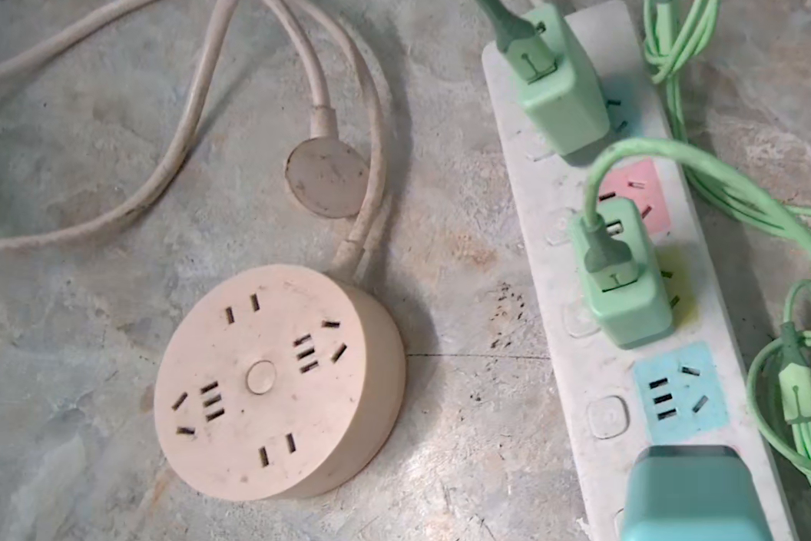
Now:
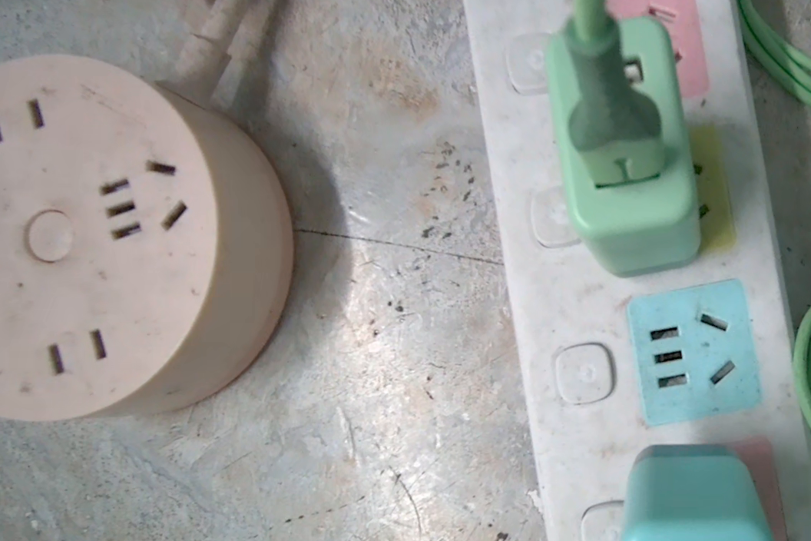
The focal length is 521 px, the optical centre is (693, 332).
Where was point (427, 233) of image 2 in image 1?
[494, 344]
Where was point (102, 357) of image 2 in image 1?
[293, 451]
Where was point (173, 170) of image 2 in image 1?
[338, 324]
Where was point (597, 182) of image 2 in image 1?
[603, 288]
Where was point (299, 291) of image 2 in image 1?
[409, 396]
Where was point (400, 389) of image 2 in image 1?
[481, 456]
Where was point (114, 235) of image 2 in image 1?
[301, 371]
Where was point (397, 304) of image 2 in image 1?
[476, 396]
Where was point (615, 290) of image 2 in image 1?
[623, 359]
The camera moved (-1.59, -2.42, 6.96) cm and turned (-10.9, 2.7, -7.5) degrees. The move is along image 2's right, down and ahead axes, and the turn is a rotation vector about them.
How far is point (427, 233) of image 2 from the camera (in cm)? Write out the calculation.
Same point in image 1: (494, 344)
Lens distortion: small
Corrected for the turn = (494, 344) rotated by (10.9, -2.7, 7.5) degrees = (468, 215)
Shift in x = 468 − 427 = 41 px
Pixels from centre = 468 − 693 = -225 px
Depth = (focal length × move right − pixels from centre × move ahead) / shift = (521 × (-1.59) − (-225) × 6.96) / 41 = (-828.39 − (-1566)) / 41 = 737.61 / 41 = 18.0 cm
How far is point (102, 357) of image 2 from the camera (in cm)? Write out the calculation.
Same point in image 1: (293, 451)
Lens distortion: small
Corrected for the turn = (293, 451) rotated by (10.9, -2.7, 7.5) degrees = (253, 297)
Shift in x = 253 − 102 = 151 px
Pixels from centre = 253 − 693 = -440 px
Depth = (focal length × move right − pixels from centre × move ahead) / shift = (521 × (-1.59) − (-440) × 6.96) / 151 = (-828.39 − (-3062.4)) / 151 = 2234.01 / 151 = 14.8 cm
